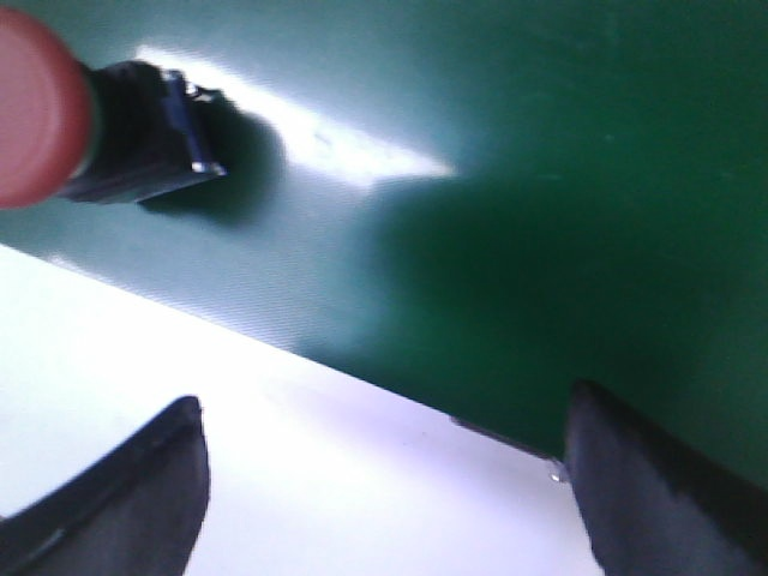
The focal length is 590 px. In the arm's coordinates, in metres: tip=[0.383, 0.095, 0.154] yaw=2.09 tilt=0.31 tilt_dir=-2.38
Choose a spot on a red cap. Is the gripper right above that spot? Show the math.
Red cap: at (43, 87)
Going straight down, the gripper lands at: (410, 360)
Error right in the image ≈ -0.063 m
Error up in the image ≈ 0.068 m
Image right, in the arm's axes = (cos(yaw), sin(yaw)) = (cos(2.09), sin(2.09)) = (-0.496, 0.868)
Image up, in the arm's axes = (-sin(yaw), cos(yaw)) = (-0.868, -0.496)
Move = error right · image right + error up · image up = -0.063 · (-0.496, 0.868) + 0.068 · (-0.868, -0.496) = (-0.028, -0.088) m
New position = tip + move = (0.383, 0.095) + (-0.028, -0.088) = (0.355, 0.007) m
Distance to move = √((-0.028)² + (-0.088)²) = 0.092 m
Lined up (within 0.02 m)? 0.092 ≥ 0.02, so no
